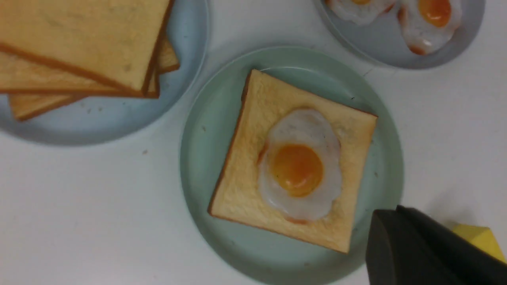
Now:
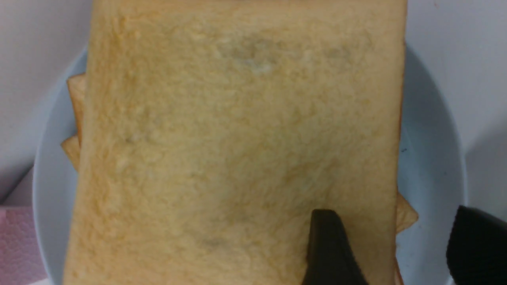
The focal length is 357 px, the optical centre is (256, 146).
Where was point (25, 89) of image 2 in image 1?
out of view
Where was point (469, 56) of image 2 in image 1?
[235, 16]
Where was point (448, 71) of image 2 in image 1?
[222, 20]
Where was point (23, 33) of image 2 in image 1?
out of view
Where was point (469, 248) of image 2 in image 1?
on the gripper
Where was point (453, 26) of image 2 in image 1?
out of view
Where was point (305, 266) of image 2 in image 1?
on the gripper
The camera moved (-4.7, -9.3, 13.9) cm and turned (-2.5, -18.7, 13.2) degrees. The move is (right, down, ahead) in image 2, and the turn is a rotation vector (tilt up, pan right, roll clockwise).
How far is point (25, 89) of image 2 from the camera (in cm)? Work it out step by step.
Same point in image 1: out of view, so can't triangulate
Estimated depth: about 17.6 cm
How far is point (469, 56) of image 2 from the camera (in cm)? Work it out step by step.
Same point in image 1: (235, 16)
Lens distortion: small
With the camera's turn undone = (235, 16) rotated by (2.5, 18.7, -13.2) degrees = (321, -10)
Disparity in x = 321 - 469 = -148 px
Pixels from centre = 321 - 256 = 65 px
Depth = (focal length * move right - pixels from centre * move ahead) / disparity = (357 * (-4.7) - 65 * 13.9) / (-148) = (-1677.9 - 903.5) / (-148) = -2581.4 / (-148) = 17.4 cm
